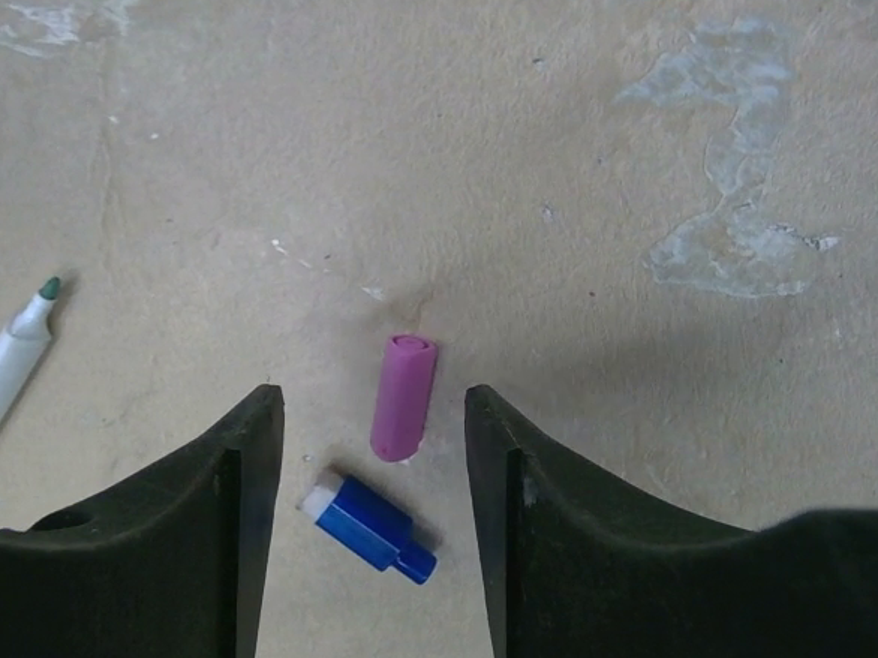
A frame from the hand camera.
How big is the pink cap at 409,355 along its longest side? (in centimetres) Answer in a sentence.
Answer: Judging from the image, the pink cap at 409,355 is about 3.2 centimetres long.
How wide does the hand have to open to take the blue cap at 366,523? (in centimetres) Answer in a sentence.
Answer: The blue cap at 366,523 is roughly 1.6 centimetres across.
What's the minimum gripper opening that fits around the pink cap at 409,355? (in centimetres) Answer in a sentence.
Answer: The pink cap at 409,355 is approximately 1.2 centimetres in width.
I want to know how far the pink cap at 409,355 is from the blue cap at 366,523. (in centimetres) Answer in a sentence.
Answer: The 3D distance between the pink cap at 409,355 and the blue cap at 366,523 comes to 4.7 centimetres.
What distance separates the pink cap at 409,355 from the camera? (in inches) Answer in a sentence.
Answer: In camera coordinates, the pink cap at 409,355 has a depth of 6.2 inches.
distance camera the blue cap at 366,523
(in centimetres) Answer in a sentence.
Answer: The estimated depth of the blue cap at 366,523 from the camera is 17.0 centimetres.
